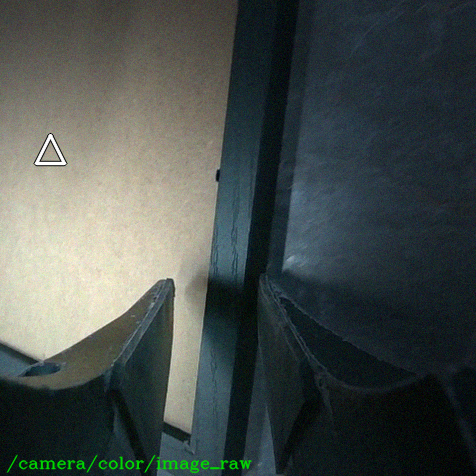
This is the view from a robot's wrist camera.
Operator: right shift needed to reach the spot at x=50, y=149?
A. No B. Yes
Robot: A. No
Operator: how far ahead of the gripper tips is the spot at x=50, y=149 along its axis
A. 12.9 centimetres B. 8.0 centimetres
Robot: B. 8.0 centimetres
